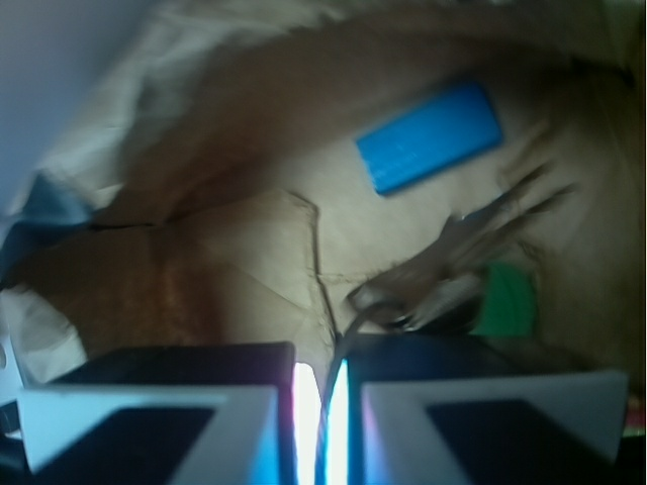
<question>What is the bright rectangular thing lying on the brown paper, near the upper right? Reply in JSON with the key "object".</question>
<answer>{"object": "blue block"}</answer>
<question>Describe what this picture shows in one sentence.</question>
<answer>A gripper's two jaws are at the bottom of a dim view of crumpled brown paper or cardboard, with a blue block, a blurry metallic object with prongs and a green piece lying on it.</answer>
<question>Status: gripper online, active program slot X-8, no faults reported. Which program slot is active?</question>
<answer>Slot X-8</answer>
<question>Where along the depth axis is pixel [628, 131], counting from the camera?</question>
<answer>Somewhere near 13.1 cm.</answer>
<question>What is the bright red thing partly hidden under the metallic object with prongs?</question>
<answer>The thing partly hidden under the metallic object is green, not red.</answer>
